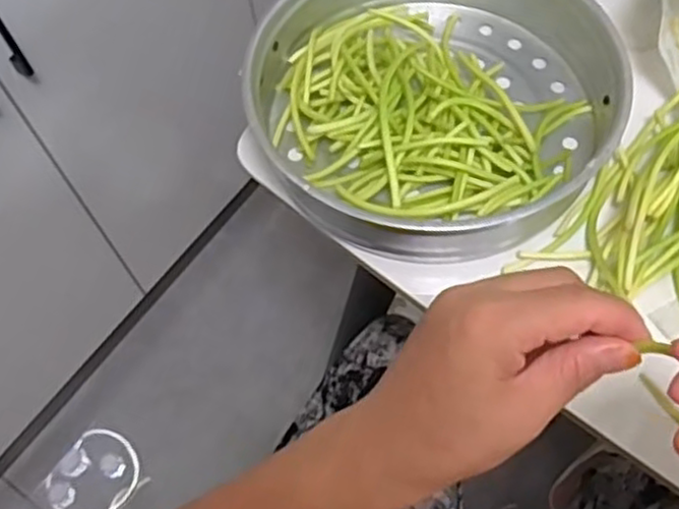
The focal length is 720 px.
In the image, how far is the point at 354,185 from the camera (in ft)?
1.660

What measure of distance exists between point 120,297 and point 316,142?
76.3 cm

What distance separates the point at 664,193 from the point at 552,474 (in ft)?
2.461

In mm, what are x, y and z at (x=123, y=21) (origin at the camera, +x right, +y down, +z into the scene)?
(-272, -295, 901)

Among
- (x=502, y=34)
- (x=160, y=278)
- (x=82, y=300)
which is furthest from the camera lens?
(x=160, y=278)

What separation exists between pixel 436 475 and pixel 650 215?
0.277 meters

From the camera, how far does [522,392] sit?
27.8cm

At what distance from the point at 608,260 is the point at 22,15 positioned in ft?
2.122

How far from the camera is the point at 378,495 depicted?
0.288 metres

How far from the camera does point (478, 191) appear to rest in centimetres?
48.3

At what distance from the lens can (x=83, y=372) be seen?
1205mm

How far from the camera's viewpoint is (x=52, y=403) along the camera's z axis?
117.1cm

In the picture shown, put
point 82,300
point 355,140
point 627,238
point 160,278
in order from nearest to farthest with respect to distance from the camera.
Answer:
point 627,238
point 355,140
point 82,300
point 160,278

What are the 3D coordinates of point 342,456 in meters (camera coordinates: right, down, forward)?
(0.002, 0.082, 0.298)

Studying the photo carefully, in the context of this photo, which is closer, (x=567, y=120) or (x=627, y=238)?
(x=627, y=238)

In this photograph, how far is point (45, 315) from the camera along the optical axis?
3.566 feet

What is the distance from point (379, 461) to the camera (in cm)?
28.5

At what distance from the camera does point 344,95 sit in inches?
20.47

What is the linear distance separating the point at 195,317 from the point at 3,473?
0.377m

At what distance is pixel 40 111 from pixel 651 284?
71.6 centimetres

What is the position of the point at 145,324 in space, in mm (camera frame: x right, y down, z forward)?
(-340, 120, 1296)

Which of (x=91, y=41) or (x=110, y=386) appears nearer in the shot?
(x=91, y=41)

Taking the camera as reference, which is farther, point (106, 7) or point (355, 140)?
point (106, 7)
